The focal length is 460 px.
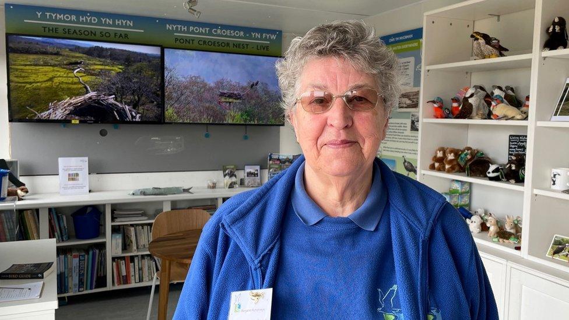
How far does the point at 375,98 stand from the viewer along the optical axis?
3.75ft

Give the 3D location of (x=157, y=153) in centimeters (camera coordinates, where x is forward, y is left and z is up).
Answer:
(455, 126, 7)

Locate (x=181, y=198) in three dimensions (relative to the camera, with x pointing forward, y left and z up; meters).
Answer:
(4.21, 0.95, -0.36)

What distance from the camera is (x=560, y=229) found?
2584 millimetres

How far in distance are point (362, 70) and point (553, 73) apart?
6.10 ft

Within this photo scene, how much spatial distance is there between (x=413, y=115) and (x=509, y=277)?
175 cm

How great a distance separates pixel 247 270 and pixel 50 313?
4.21ft

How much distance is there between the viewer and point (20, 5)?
3.91 metres

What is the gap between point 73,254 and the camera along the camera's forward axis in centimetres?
398

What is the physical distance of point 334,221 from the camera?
1153 millimetres

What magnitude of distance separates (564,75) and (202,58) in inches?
121

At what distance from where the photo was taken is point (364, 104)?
1132mm

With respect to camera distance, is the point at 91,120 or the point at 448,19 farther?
the point at 91,120

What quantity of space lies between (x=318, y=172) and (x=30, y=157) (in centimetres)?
374

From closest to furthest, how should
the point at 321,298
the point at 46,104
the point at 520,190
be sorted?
the point at 321,298
the point at 520,190
the point at 46,104

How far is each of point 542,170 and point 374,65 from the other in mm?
1845

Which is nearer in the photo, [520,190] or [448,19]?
[520,190]

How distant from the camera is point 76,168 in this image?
4141mm

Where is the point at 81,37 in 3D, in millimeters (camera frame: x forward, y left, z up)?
(4074, 1816, 1099)

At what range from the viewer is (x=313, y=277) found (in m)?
1.10

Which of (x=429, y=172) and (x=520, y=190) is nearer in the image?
(x=520, y=190)

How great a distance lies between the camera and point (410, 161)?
4.07m

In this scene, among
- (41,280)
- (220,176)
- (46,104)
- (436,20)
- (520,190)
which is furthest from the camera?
(220,176)
